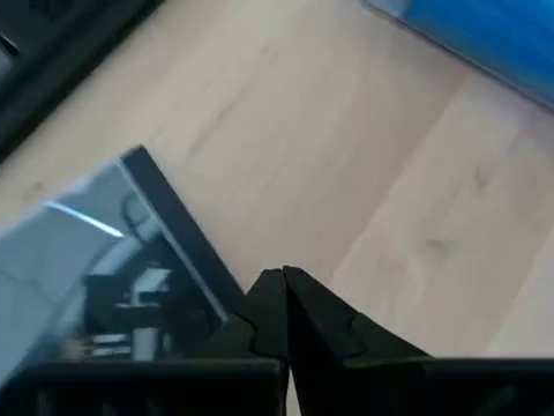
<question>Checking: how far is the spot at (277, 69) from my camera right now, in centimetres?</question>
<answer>It's roughly 19.7 cm from the lens.</answer>
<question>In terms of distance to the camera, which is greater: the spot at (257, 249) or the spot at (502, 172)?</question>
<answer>The more distant is the spot at (502, 172).</answer>
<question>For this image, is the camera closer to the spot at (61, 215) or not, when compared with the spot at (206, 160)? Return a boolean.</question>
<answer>true</answer>
